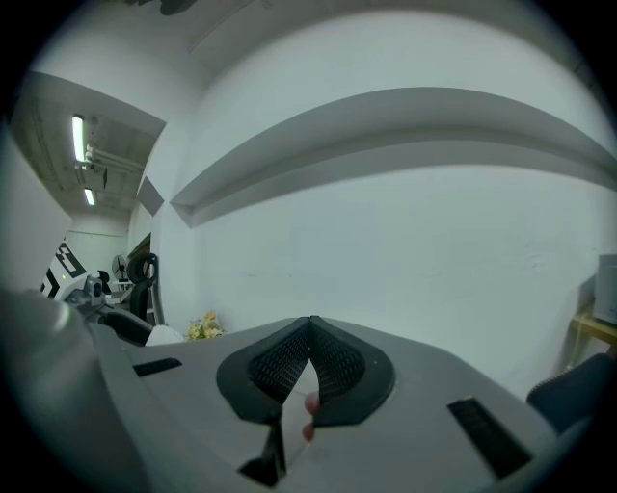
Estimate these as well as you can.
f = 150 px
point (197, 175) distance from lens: 503 millimetres
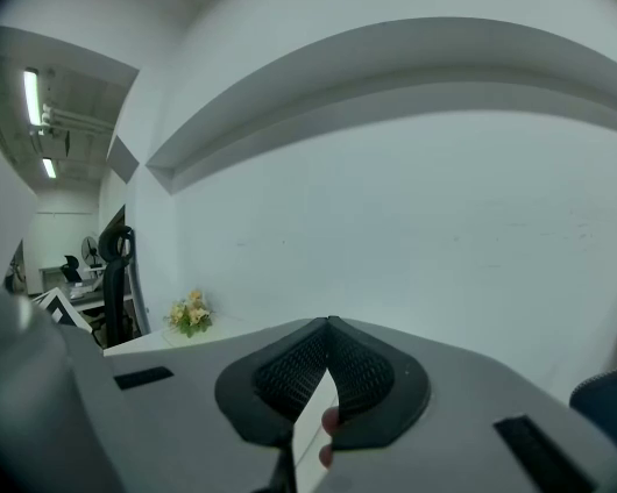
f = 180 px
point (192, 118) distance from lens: 450 millimetres
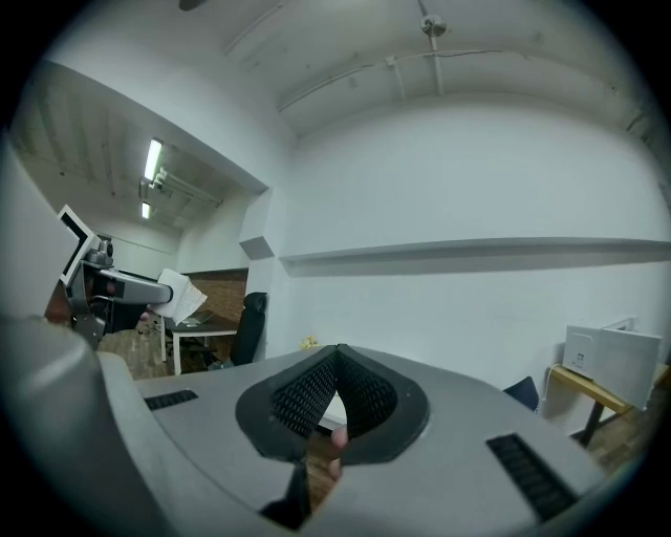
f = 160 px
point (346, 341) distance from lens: 1051 millimetres
